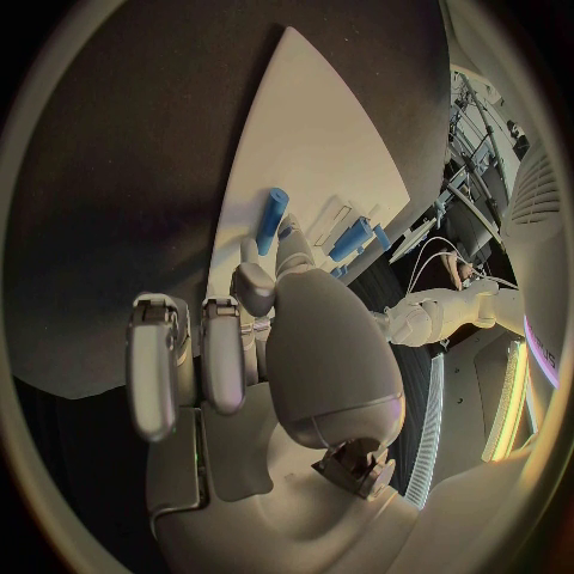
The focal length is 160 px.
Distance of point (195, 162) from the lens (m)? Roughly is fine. about 0.07 metres
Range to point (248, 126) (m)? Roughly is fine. about 0.07 metres
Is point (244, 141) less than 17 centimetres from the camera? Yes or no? yes
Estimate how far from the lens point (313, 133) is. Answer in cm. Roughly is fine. about 9 centimetres
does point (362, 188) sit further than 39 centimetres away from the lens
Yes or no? no
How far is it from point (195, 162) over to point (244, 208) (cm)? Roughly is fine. about 5 centimetres
